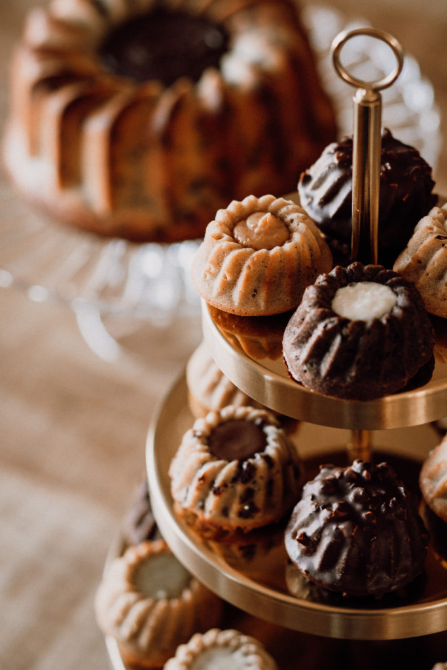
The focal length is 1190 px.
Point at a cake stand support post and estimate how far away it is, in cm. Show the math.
Pixel: (365, 175)
Opposite edges: (358, 456), (368, 31)
Apparent size = √((368 - 358)² + (456 - 31)²) = 425 px
Real size ≈ 17.0 cm
Distance = focal length × real size / apparent size = 1190 × 17.0 / 425 = 47.6 cm
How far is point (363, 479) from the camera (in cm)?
54.0
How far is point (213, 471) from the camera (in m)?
0.582
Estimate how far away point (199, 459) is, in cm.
58.8
